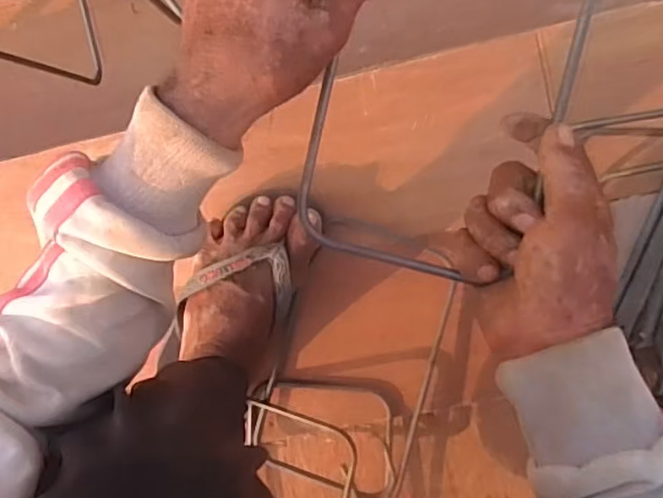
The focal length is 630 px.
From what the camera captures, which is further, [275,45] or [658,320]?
[658,320]

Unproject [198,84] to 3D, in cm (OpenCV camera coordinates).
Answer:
(-6.3, -7.8, 28.9)

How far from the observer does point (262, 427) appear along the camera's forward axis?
647 millimetres

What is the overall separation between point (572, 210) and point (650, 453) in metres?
0.120

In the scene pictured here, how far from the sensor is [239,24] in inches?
11.27

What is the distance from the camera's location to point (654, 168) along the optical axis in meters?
0.594

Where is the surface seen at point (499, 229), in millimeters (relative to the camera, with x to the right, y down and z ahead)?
(96, -12, 377)

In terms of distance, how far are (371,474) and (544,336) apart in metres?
0.379

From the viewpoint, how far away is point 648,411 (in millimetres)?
330

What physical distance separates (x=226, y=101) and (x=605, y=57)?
43.3 centimetres

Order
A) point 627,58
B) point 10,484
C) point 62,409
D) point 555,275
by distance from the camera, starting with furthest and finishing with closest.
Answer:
point 627,58 > point 555,275 > point 62,409 > point 10,484

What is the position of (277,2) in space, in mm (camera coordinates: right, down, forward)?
(-26, -115, 287)

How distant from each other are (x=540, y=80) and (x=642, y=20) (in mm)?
100

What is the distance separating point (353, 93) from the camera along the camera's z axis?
58.7 centimetres

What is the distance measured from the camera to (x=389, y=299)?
2.011 feet

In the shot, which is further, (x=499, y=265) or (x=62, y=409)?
(x=499, y=265)

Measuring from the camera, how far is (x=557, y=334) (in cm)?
33.8

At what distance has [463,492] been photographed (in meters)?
0.672

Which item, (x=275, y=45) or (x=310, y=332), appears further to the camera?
(x=310, y=332)

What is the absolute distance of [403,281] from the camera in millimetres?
605

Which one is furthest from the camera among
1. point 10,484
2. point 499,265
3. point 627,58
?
point 627,58

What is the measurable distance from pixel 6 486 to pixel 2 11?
702mm

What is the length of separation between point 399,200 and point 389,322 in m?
0.117
